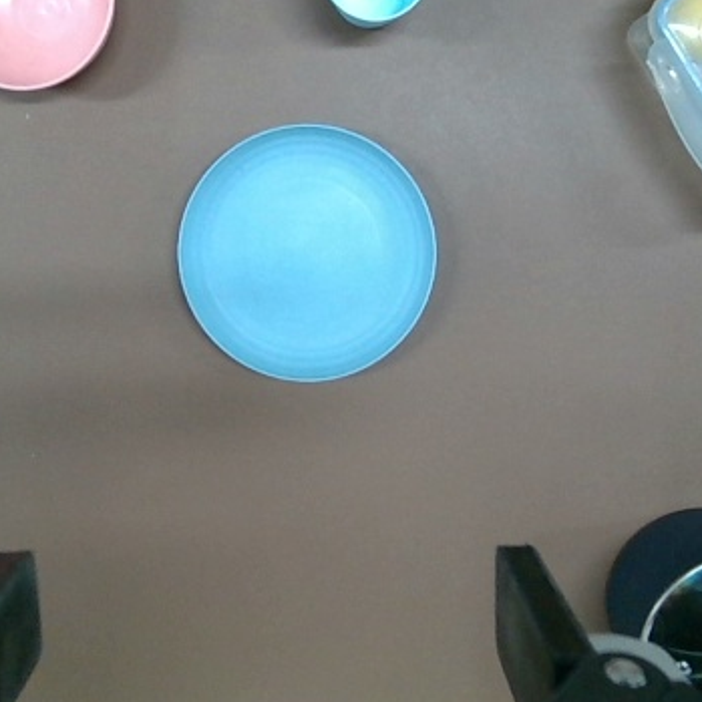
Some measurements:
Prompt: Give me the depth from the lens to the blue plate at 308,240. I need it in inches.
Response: 24.5

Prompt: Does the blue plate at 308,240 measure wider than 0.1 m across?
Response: Yep

